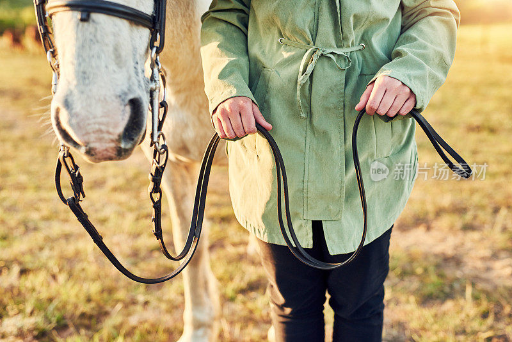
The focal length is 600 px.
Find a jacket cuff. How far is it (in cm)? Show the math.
Location: (405, 82)
Opposite edges: (381, 68), (425, 102)
Apparent size = √((425 − 381)² + (102 − 68)²) = 56 px
Real size ≈ 11.9 cm
Depth = focal length × real size / apparent size = 600 × 11.9 / 56 = 127.5 cm
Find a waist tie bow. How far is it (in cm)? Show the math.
Location: (313, 60)
Opposite edges: (297, 79), (362, 43)
Apparent size = √((362 − 297)² + (79 − 43)²) = 74 px
Real size ≈ 16.3 cm
Depth = focal length × real size / apparent size = 600 × 16.3 / 74 = 132.2 cm
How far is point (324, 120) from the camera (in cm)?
134.4
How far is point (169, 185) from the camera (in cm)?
187.9
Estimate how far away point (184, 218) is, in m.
1.94
